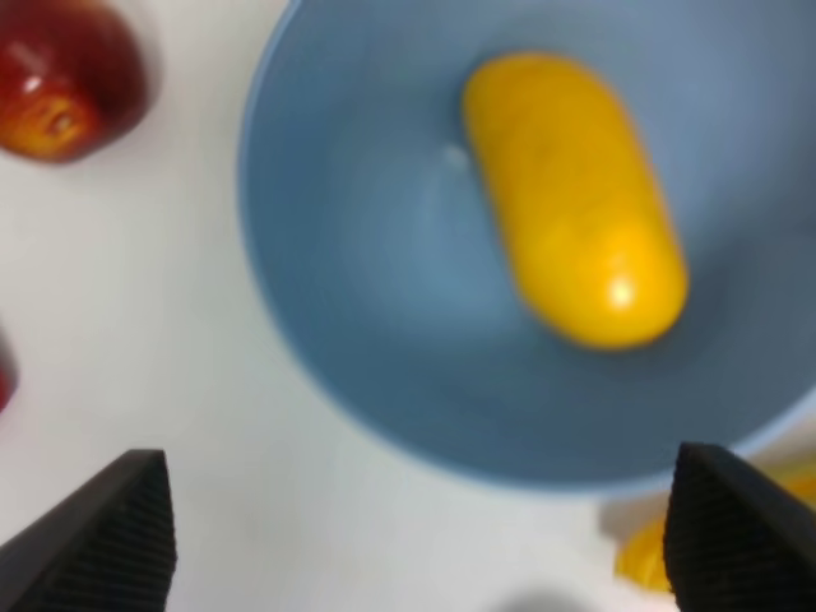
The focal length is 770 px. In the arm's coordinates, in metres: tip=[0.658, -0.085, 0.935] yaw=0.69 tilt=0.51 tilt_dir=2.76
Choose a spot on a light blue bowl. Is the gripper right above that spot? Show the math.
Light blue bowl: at (356, 318)
Where the gripper would land: (524, 427)
Error right in the picture: about -0.060 m
Error up in the picture: about 0.036 m
Picture right, in the arm's axes = (cos(yaw), sin(yaw)) = (cos(0.69), sin(0.69)) = (0.771, 0.637)
Picture up, in the arm's axes = (-sin(yaw), cos(yaw)) = (-0.637, 0.771)
Move = error right * picture right + error up * picture up = -0.060 * (0.771, 0.637) + 0.036 * (-0.637, 0.771) = (-0.069, -0.010) m
Target = tip + move = (0.658, -0.085) + (-0.069, -0.010) = (0.589, -0.095) m
Distance to move = sqrt((-0.069)^2 + (-0.010)^2) = 0.070 m
Lined up (within 0.02 m)? 0.070 >= 0.02, so no
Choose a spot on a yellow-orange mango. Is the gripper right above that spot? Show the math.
Yellow-orange mango: at (573, 199)
Where the gripper would land: (524, 427)
Error right in the picture: about 0.016 m
Error up in the picture: about 0.071 m
Picture right, in the arm's axes = (cos(yaw), sin(yaw)) = (cos(0.69), sin(0.69)) = (0.771, 0.637)
Picture up, in the arm's axes = (-sin(yaw), cos(yaw)) = (-0.637, 0.771)
Move = error right * picture right + error up * picture up = 0.016 * (0.771, 0.637) + 0.071 * (-0.637, 0.771) = (-0.033, 0.065) m
Target = tip + move = (0.658, -0.085) + (-0.033, 0.065) = (0.625, -0.020) m
Distance to move = sqrt((-0.033)^2 + 0.065^2) = 0.073 m
Lined up (within 0.02 m)? 0.073 >= 0.02, so no
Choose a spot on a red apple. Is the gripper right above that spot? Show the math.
Red apple: at (58, 77)
Where the gripper would land: (524, 427)
Error right in the picture: about -0.191 m
Error up in the picture: about 0.138 m
Picture right, in the arm's axes = (cos(yaw), sin(yaw)) = (cos(0.69), sin(0.69)) = (0.771, 0.637)
Picture up, in the arm's axes = (-sin(yaw), cos(yaw)) = (-0.637, 0.771)
Move = error right * picture right + error up * picture up = -0.191 * (0.771, 0.637) + 0.138 * (-0.637, 0.771) = (-0.235, -0.015) m
Target = tip + move = (0.658, -0.085) + (-0.235, -0.015) = (0.423, -0.100) m
Distance to move = sqrt((-0.235)^2 + (-0.015)^2) = 0.235 m
Lined up (within 0.02 m)? 0.235 >= 0.02, so no
